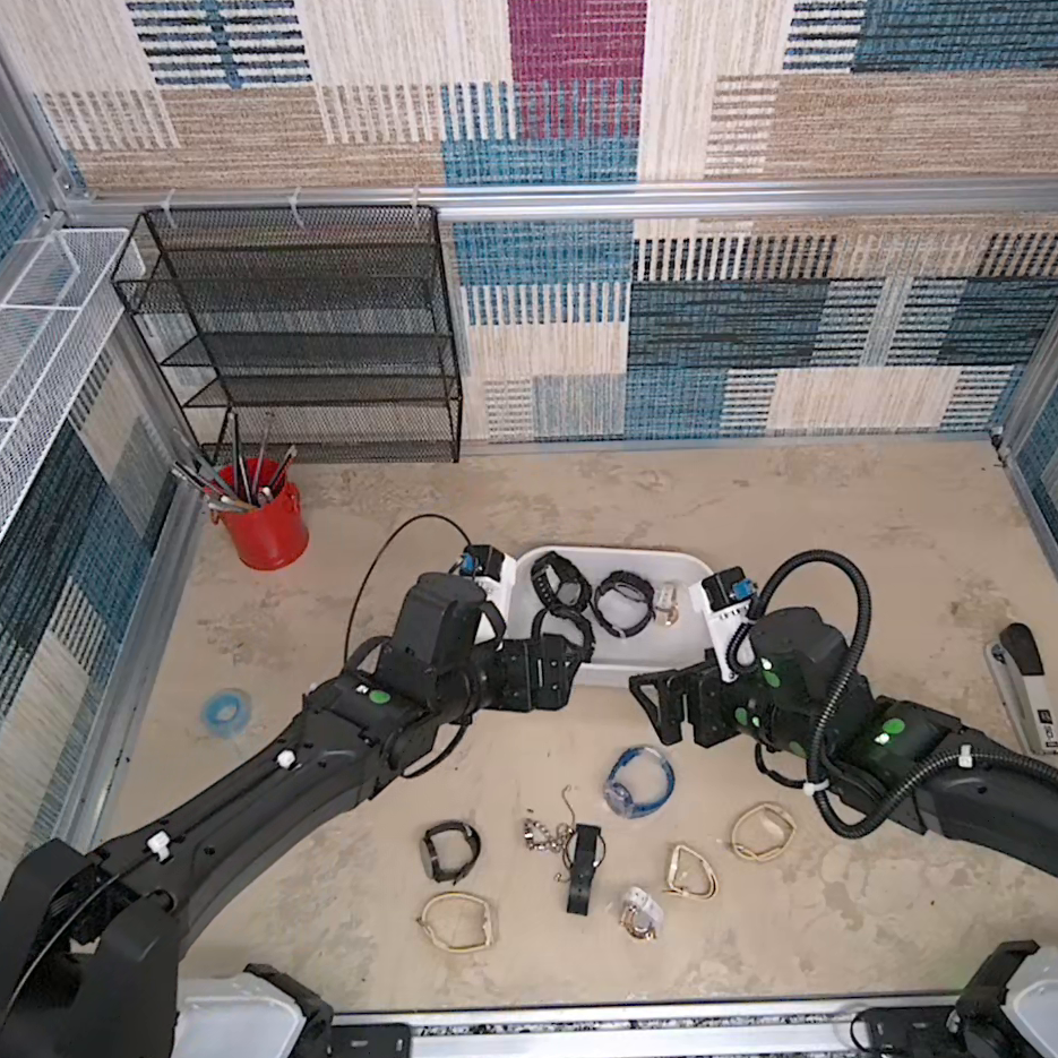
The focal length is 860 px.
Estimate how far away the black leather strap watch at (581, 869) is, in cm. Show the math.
Edges: (568, 913), (594, 825)
Real size ≈ 8.9 cm
Size in the image = √((594 - 568)² + (913 - 825)²) = 92 px
Depth = focal length · real size / size in the image = 860 · 8.9 / 92 = 83.2 cm
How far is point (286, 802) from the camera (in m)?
0.519
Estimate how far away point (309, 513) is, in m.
1.167
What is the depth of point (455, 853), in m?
0.873
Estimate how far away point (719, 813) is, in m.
0.890
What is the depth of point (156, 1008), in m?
0.427
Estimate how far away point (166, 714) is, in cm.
97.6
